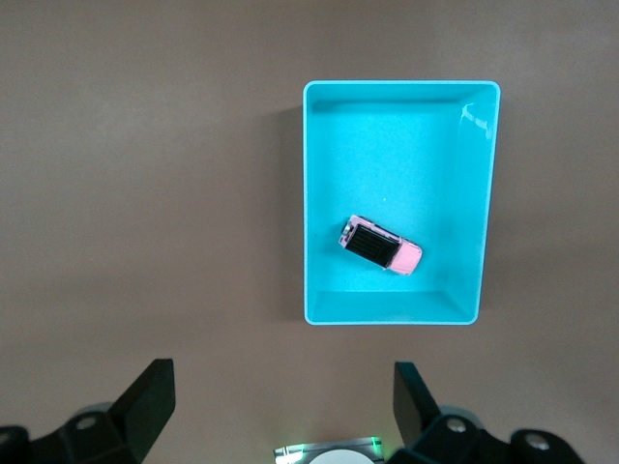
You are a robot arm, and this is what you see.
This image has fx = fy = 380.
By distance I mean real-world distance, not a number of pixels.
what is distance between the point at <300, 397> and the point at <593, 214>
22.4 in
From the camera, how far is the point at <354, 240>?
21.4 in
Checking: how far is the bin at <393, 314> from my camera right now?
21.2 in
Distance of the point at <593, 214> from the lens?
22.9 in
